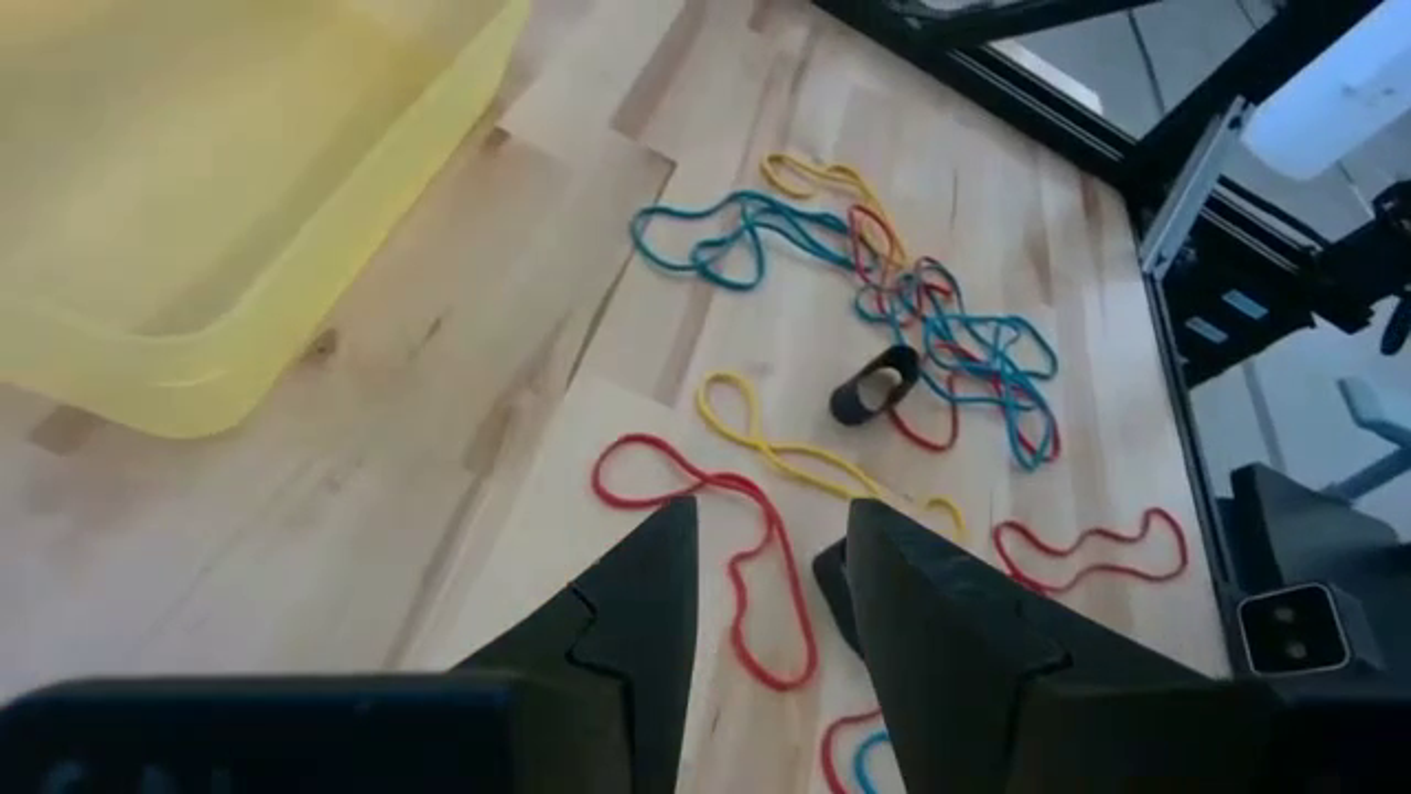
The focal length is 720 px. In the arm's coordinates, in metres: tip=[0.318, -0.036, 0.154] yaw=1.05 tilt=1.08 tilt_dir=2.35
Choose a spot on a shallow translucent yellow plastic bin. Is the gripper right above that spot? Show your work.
Shallow translucent yellow plastic bin: pixel (232, 131)
Where the gripper would land: (529, 743)
Offset right in the picture ≈ -0.157 m
Offset up in the picture ≈ 0.207 m
Picture right, in the arm's axes = (cos(yaw), sin(yaw)) = (cos(1.05), sin(1.05)) = (0.498, 0.867)
Picture up, in the arm's axes = (-sin(yaw), cos(yaw)) = (-0.867, 0.498)
Move = offset right × picture right + offset up × picture up = -0.157 × (0.498, 0.867) + 0.207 × (-0.867, 0.498) = (-0.258, -0.033) m
Goal = tip + move = (0.318, -0.036) + (-0.258, -0.033) = (0.060, -0.069) m
Distance to move = √((-0.258)² + (-0.033)²) = 0.260 m
Lined up (within 0.02 m)? 0.260 ≥ 0.02, so no
